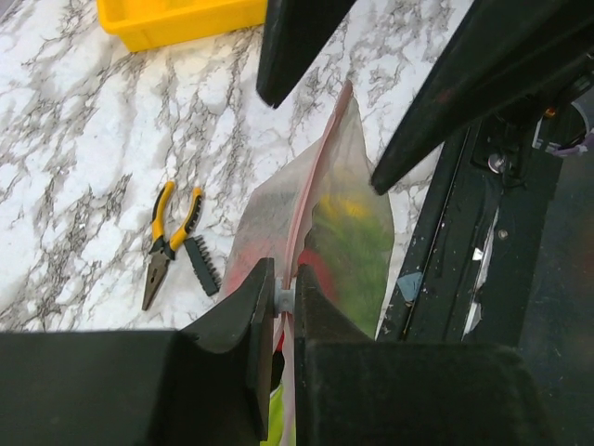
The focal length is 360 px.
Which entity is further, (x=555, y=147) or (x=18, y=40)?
(x=18, y=40)

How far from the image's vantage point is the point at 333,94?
0.522 m

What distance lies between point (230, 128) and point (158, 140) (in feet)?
0.334

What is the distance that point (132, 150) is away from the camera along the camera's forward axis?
1.638ft

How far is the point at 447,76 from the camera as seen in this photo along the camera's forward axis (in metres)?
0.090

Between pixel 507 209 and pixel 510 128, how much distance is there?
4.60 inches

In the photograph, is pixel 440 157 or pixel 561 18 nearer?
pixel 561 18

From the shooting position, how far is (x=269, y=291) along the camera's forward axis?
0.109 meters

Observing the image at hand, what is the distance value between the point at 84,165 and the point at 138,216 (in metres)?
0.112

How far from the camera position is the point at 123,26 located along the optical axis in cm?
48.6

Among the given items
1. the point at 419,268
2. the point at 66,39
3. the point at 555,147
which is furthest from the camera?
the point at 66,39

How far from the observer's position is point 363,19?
56.1cm

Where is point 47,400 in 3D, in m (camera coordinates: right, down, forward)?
(-0.020, 0.014, 0.029)

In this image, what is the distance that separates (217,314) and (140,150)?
47.4 centimetres

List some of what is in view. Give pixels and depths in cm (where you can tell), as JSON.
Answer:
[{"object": "pink zipper", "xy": [304, 190]}, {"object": "black bit strip", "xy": [201, 264], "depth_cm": 44.2}]

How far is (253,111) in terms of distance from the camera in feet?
1.689

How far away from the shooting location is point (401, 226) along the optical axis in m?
0.464

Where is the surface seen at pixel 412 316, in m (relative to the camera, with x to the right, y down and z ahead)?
(0.136, 0.107, 0.435)
